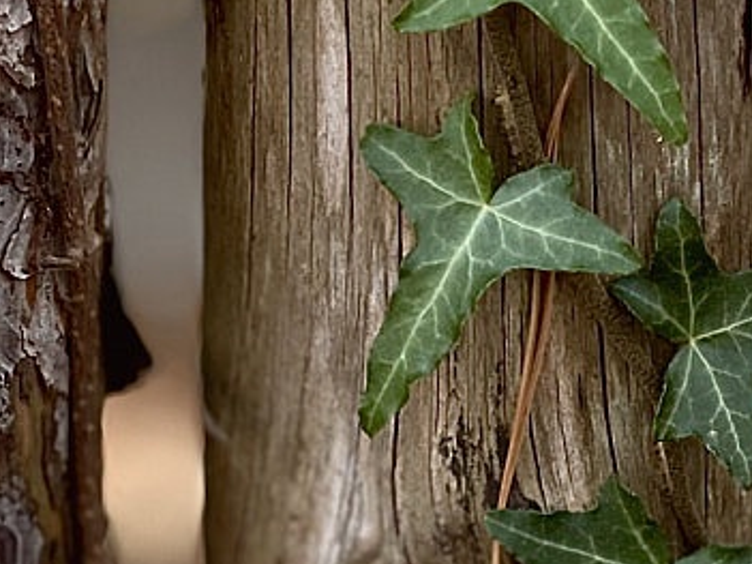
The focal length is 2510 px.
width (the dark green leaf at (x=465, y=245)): 49 mm
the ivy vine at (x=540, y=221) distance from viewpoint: 418 mm
